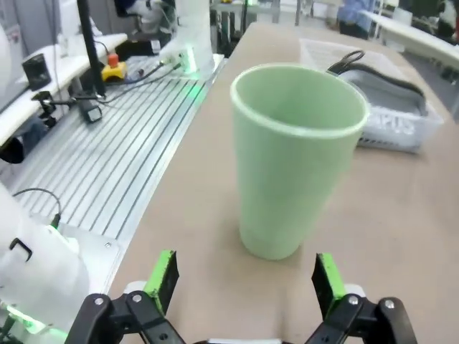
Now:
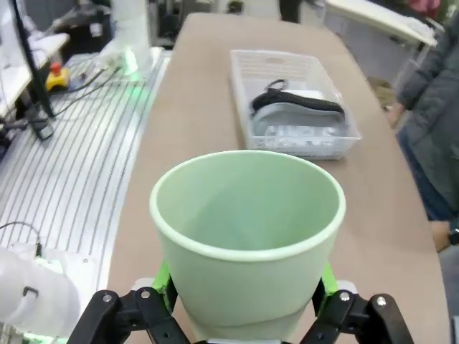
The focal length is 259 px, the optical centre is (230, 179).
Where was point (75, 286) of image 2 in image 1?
[89, 271]
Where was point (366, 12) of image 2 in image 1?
[422, 39]
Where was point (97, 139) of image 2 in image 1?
[148, 126]
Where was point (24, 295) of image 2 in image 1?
[10, 249]
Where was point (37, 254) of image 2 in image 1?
[51, 224]
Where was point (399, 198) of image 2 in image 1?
out of view
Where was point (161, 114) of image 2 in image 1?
[223, 92]
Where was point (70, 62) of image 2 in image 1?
[128, 61]
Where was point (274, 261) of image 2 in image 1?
moved
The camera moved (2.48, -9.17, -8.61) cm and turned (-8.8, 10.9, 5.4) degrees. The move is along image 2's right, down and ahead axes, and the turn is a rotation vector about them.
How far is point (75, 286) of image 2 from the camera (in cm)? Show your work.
In image 1: (89, 271)
Lens distortion: too large to triangulate
Depth: about 41.6 cm
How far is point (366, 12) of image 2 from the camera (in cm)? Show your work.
In image 1: (422, 39)
Lens distortion: too large to triangulate
Depth: about 131.4 cm
